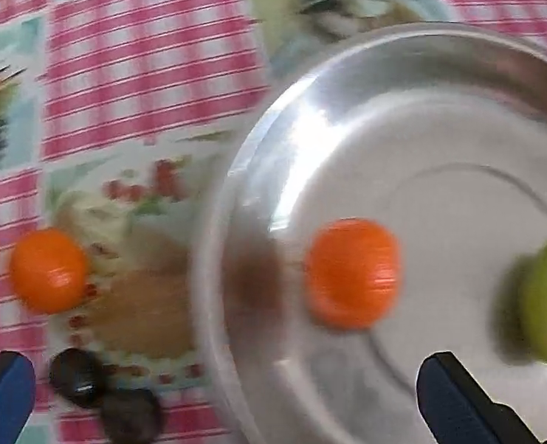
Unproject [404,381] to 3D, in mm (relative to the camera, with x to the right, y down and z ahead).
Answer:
(55, 65, 173)

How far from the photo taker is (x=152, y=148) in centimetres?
21.2

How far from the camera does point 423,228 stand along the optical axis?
0.194m

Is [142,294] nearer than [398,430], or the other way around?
[398,430]

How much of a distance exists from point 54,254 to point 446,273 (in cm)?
16.4

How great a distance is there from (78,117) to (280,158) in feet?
0.379

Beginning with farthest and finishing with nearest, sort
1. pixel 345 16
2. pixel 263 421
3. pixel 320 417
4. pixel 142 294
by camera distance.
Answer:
1. pixel 345 16
2. pixel 142 294
3. pixel 320 417
4. pixel 263 421

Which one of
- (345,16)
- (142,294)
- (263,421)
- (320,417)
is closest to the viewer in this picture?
(263,421)

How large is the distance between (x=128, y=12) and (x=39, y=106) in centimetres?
7.9

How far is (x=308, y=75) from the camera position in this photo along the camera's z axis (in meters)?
0.184

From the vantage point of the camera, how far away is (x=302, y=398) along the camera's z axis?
16.8cm

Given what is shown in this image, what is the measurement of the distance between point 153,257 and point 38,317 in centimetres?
6.3

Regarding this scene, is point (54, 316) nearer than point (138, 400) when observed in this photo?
No

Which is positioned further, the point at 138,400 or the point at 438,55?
the point at 438,55

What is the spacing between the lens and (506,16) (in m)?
0.236

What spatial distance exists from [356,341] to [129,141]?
0.142 meters

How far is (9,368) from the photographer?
0.088 metres

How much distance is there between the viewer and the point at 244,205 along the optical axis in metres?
0.176

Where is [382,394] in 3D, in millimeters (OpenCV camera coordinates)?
(45, 69, 171)

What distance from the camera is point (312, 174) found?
0.200 metres

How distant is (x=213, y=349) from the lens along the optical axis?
149 millimetres

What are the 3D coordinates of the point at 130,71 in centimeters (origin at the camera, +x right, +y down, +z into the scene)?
(-7.7, -8.3, 23.0)

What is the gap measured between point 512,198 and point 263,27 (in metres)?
0.158
